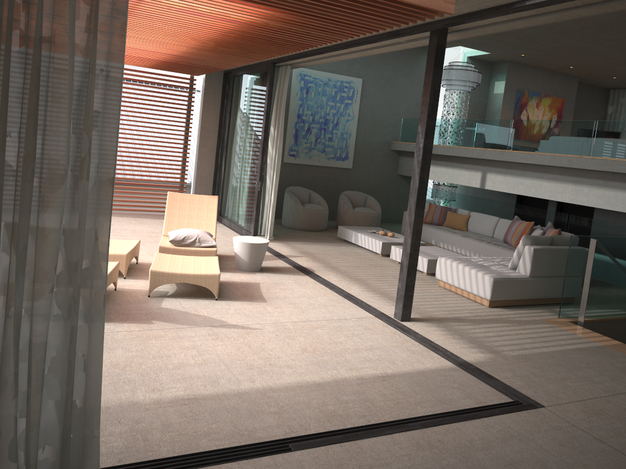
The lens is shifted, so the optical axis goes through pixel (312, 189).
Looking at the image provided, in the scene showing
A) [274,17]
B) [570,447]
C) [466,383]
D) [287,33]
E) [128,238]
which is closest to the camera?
[570,447]

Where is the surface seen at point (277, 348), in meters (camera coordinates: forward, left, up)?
(4.45, 0.29, -1.31)

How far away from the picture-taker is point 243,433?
10.2 feet

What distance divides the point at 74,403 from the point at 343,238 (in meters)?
7.58

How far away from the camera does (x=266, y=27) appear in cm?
527

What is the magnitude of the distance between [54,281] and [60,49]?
91 centimetres

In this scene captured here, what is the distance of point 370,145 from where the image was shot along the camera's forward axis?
12.6 meters

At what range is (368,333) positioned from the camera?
16.6 ft

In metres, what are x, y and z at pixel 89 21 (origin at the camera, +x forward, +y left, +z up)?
(2.15, 0.89, 0.67)

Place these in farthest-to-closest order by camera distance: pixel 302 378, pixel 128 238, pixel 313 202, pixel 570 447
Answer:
pixel 313 202 → pixel 128 238 → pixel 302 378 → pixel 570 447

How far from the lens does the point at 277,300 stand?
5.80m

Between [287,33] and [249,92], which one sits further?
[249,92]

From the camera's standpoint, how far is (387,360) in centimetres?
446

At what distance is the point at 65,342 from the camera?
2.24 m

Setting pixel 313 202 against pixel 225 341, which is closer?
pixel 225 341

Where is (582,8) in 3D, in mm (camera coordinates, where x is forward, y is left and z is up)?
(4109, -2048, 1378)

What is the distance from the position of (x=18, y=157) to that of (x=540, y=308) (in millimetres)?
6235

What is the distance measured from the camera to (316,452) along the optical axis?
2968 millimetres

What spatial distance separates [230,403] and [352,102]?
9.48 m

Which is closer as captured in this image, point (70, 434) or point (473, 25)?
point (70, 434)

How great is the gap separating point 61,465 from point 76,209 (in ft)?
3.58

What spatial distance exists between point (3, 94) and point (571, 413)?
3971 millimetres

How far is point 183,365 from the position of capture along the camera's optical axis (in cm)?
393
